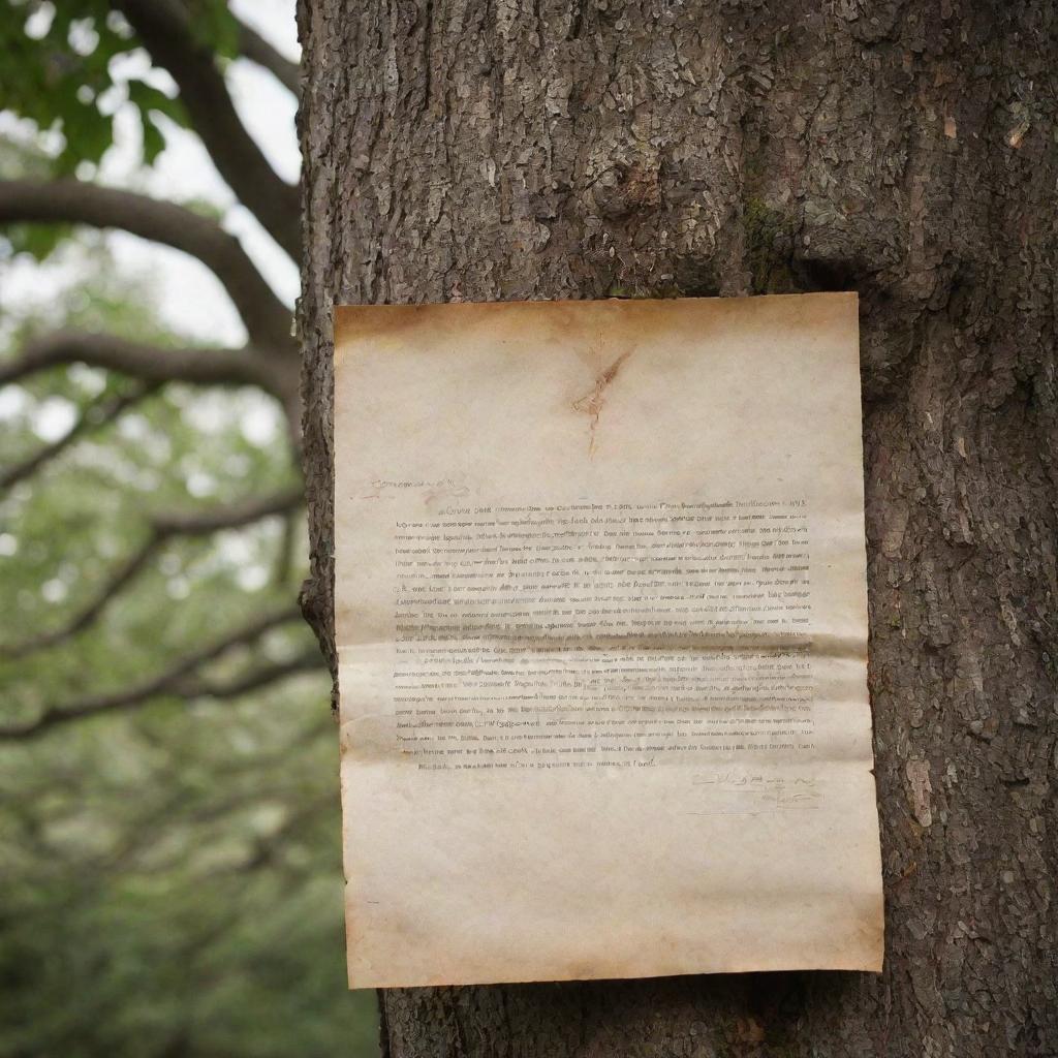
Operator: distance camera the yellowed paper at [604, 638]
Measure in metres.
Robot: 0.705 metres from the camera.
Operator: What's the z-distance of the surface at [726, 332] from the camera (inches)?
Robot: That's 28.0 inches.
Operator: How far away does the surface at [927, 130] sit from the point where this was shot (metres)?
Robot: The camera is 0.724 metres from the surface at [927, 130].
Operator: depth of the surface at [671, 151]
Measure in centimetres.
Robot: The surface at [671, 151] sits about 71.3 centimetres away.
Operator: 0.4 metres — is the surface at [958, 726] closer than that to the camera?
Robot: no
